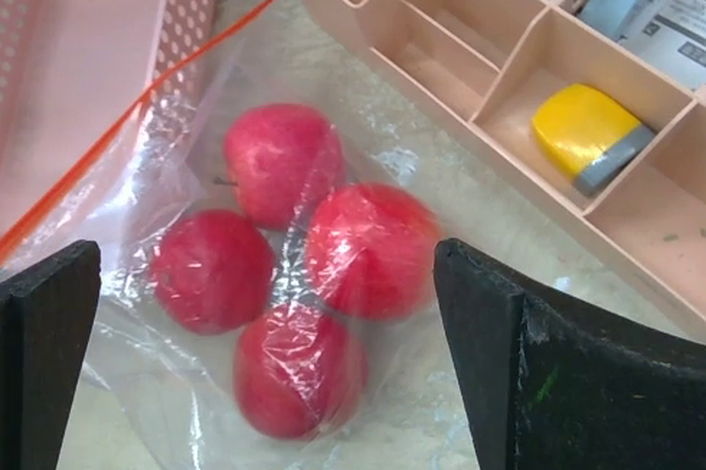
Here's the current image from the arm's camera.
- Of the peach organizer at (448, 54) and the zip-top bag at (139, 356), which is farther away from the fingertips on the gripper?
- the peach organizer
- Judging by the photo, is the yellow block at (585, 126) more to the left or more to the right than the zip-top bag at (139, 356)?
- right
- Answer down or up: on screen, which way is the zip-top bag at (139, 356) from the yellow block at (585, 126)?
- down
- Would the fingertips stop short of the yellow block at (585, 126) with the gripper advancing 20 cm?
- no
